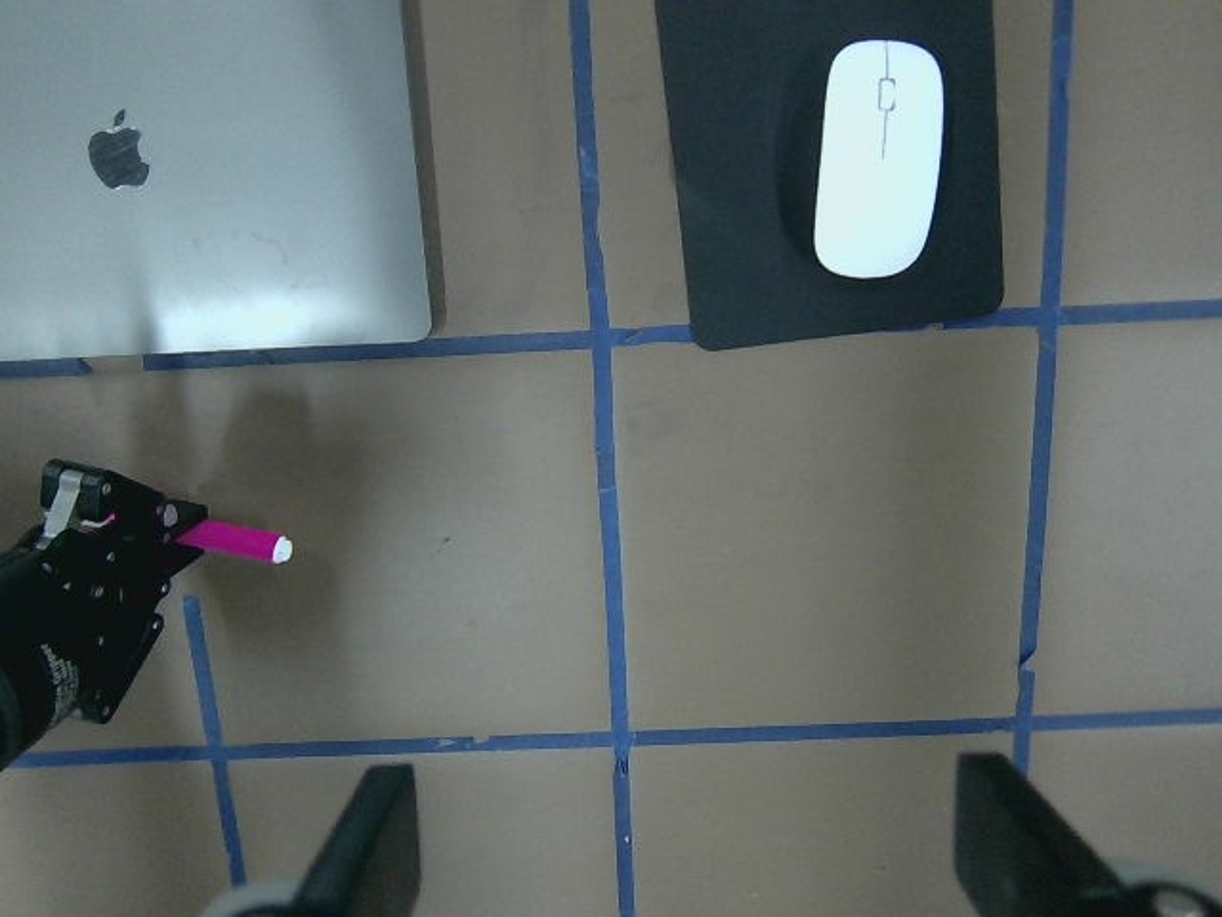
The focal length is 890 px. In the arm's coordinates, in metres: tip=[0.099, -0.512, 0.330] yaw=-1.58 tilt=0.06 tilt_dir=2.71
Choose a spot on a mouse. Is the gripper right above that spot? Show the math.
Mouse: pixel (881, 148)
Spot straight below the gripper: (652, 461)
Offset right in the picture ≈ 0.115 m
Offset up in the picture ≈ 0.158 m
Picture right, in the arm's axes = (cos(yaw), sin(yaw)) = (cos(-1.58), sin(-1.58)) = (-0.009, -1.000)
Picture up, in the arm's axes = (-sin(yaw), cos(yaw)) = (1.000, -0.009)
Move = offset right * picture right + offset up * picture up = 0.115 * (-0.009, -1.000) + 0.158 * (1.000, -0.009) = (0.157, -0.116) m
Goal = tip + move = (0.099, -0.512) + (0.157, -0.116) = (0.256, -0.628) m
Length of the move = sqrt(0.157^2 + (-0.116)^2) = 0.195 m
Lined up (within 0.02 m)? 0.195 >= 0.02, so no
